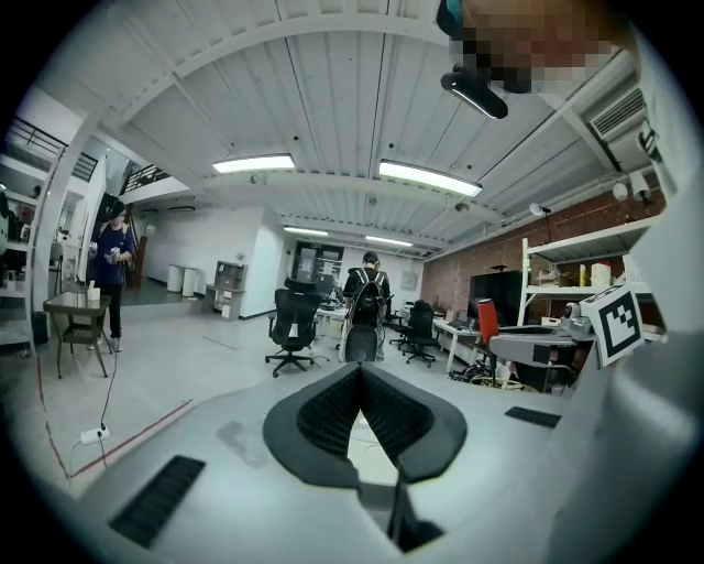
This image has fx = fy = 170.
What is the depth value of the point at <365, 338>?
The point at <365, 338> sits about 151.9cm away.
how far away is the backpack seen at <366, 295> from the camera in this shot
It's 158.9cm away.
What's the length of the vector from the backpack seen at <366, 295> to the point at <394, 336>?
Approximately 297.0cm.
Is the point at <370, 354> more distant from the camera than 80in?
No
